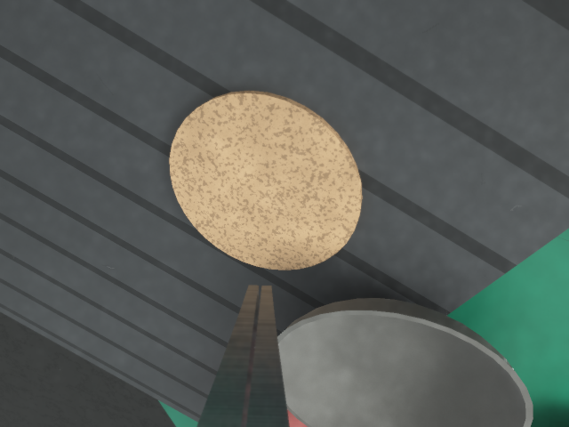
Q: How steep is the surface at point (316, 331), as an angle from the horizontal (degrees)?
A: Approximately 35°.
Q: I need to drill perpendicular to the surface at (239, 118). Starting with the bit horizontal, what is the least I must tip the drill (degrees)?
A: Approximately 90°.
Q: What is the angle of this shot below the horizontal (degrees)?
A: Approximately 52°.
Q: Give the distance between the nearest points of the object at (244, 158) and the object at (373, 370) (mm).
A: Approximately 23 millimeters.
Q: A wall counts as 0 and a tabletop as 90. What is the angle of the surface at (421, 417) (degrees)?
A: Approximately 49°.
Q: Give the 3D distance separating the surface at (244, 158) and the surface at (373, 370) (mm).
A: Approximately 166 millimeters.
